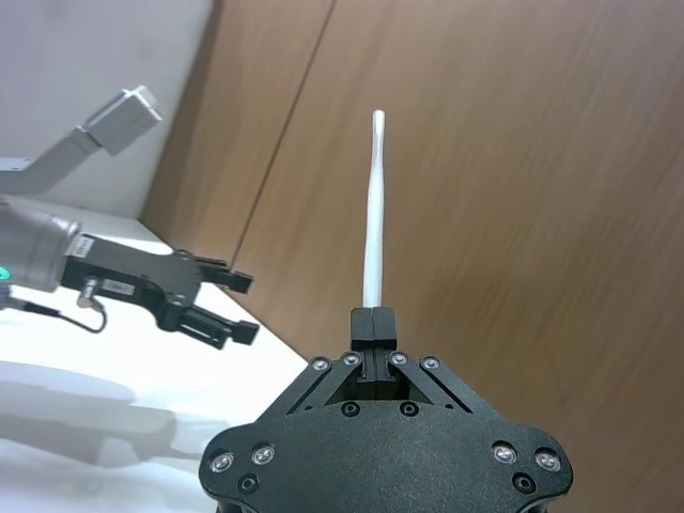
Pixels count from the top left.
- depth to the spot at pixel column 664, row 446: 37.0 centimetres
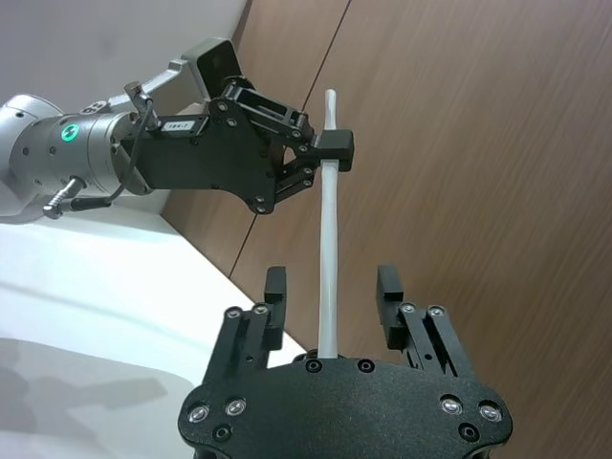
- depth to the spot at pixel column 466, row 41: 57.8 centimetres
